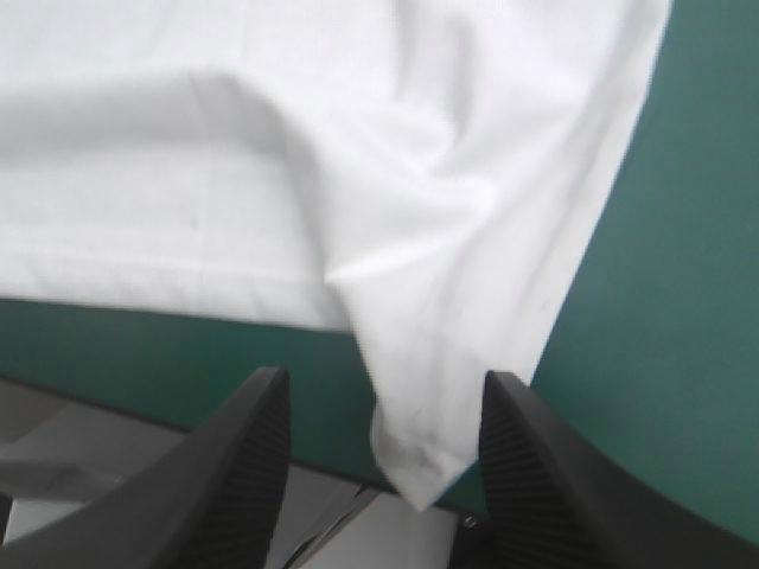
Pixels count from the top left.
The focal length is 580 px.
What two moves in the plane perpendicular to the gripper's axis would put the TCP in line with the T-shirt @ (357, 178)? 0.4 inches left / 1.0 inches up
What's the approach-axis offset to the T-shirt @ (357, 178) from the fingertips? 4.1 inches
